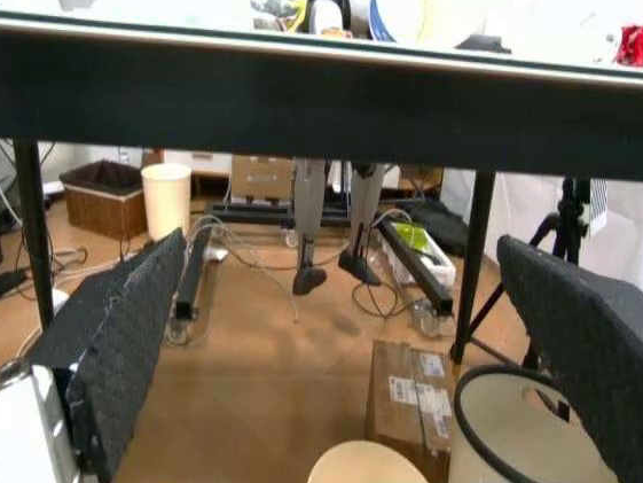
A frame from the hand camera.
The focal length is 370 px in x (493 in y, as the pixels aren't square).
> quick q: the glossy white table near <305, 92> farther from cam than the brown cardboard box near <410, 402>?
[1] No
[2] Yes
[1]
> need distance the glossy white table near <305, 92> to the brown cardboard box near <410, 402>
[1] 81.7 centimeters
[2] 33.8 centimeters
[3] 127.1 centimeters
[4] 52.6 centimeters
[1]
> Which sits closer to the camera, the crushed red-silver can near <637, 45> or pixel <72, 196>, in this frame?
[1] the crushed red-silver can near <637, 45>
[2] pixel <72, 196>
[1]
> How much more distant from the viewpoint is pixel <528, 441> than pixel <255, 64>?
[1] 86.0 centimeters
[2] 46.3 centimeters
[2]
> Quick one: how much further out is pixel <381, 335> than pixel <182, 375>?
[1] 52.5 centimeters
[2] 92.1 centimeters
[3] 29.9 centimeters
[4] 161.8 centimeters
[3]
